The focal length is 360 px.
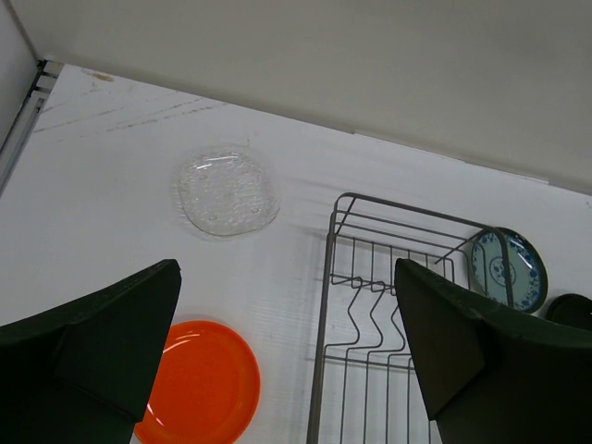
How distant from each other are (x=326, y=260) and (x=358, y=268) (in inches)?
2.49

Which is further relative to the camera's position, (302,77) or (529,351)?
(302,77)

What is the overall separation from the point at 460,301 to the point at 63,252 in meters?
0.49

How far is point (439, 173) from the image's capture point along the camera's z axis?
65.5cm

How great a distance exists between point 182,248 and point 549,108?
0.59m

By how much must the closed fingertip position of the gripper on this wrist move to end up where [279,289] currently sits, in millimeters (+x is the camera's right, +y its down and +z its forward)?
(-20, 69, 352)

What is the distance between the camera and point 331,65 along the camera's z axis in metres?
0.52

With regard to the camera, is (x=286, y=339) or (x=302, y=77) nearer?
(x=286, y=339)

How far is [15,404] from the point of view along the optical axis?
0.07m

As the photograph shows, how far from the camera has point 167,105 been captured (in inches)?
22.15

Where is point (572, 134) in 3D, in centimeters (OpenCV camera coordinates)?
(46.1, -15.6, 60.3)

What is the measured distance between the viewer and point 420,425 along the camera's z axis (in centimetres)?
48.1

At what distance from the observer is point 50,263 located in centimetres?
44.0

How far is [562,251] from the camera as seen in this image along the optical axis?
2.174 ft

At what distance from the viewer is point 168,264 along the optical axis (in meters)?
0.14

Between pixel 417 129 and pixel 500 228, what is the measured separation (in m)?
0.23

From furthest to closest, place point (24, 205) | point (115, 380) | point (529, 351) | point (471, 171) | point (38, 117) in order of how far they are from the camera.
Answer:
point (471, 171) > point (38, 117) > point (24, 205) > point (115, 380) > point (529, 351)

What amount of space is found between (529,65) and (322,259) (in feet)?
1.28

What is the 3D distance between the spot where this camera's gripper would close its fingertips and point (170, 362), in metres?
0.35

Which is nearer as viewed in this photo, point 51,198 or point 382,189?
point 51,198

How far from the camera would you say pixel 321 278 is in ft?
1.72

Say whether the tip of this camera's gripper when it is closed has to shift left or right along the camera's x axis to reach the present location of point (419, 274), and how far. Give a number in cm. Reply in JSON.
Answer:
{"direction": "right", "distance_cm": 4.7}

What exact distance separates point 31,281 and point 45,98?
275mm

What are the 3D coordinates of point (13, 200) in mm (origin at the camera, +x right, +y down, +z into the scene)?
(-363, -34, 456)

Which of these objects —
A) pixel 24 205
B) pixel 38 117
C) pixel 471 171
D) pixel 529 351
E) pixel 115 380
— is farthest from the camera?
pixel 471 171

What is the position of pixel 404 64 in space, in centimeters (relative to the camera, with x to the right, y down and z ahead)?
(14.9, -22.9, 50.5)

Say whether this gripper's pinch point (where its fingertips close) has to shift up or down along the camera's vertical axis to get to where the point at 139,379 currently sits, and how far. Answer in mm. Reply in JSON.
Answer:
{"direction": "down", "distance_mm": 32}
